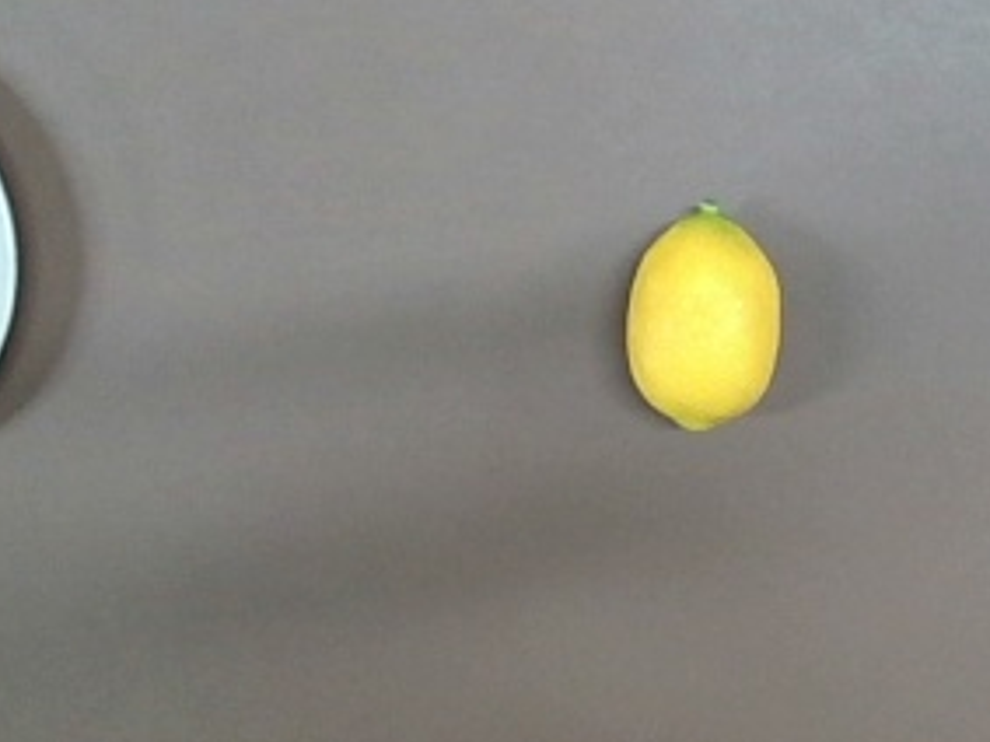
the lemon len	91mm
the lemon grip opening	60mm
